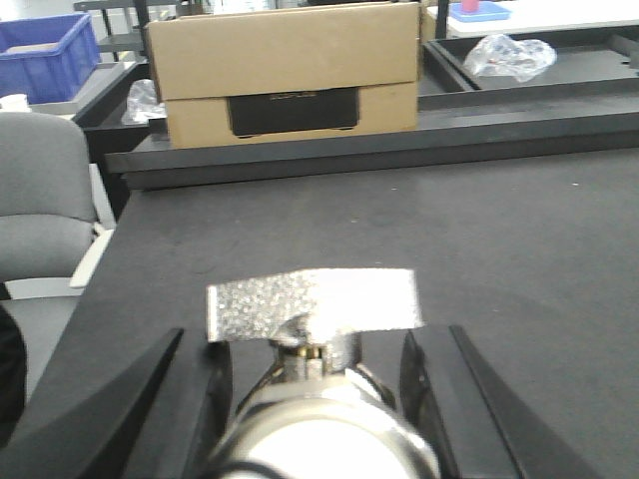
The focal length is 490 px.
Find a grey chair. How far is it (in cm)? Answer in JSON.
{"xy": [40, 210], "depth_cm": 115.4}
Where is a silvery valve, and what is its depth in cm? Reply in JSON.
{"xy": [312, 304], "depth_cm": 9.8}
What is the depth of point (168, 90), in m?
0.89
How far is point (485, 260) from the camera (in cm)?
71.5
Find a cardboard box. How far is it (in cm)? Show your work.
Position in the image: (285, 70)
Edges: (156, 85), (419, 64)
Apparent size = sqrt((419 - 156)^2 + (85 - 64)^2) = 264 px
Real size: about 47.1 cm
Distance = focal length * real size / apparent size = 490 * 47.1 / 264 = 87.4 cm
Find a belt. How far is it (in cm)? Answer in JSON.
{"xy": [499, 230], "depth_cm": 77.7}
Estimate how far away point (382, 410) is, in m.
0.08
